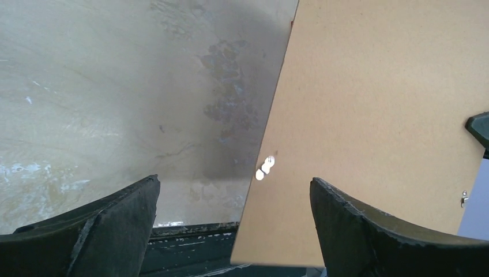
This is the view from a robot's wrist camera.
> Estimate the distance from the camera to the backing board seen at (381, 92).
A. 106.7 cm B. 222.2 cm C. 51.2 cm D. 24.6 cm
D.
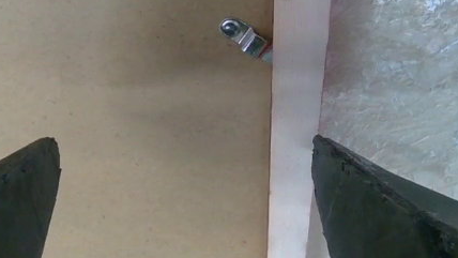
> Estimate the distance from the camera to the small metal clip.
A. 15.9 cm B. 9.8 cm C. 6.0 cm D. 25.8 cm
A.
